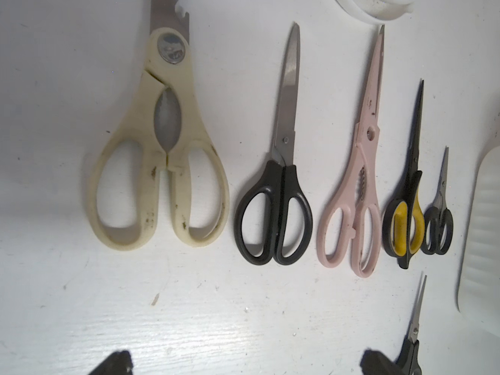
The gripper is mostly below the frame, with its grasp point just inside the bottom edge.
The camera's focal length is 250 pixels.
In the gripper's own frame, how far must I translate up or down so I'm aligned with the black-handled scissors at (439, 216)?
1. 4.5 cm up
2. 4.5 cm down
2
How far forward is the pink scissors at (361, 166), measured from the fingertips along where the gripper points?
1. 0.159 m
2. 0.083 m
1
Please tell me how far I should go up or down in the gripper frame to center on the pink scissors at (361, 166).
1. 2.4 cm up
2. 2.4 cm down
1
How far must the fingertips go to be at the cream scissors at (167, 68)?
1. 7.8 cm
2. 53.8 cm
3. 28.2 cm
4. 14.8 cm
4
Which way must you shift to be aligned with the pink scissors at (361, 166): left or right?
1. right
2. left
1
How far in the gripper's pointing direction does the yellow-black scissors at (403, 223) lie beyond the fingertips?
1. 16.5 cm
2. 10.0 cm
1
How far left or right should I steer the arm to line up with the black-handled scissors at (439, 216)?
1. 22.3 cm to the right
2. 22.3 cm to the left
1
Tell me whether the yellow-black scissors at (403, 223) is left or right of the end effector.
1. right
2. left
1
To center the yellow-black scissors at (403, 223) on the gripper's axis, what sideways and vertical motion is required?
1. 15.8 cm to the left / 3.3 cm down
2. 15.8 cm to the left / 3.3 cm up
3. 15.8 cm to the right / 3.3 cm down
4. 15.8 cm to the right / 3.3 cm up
3
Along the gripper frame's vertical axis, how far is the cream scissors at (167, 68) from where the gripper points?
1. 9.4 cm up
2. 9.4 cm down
1
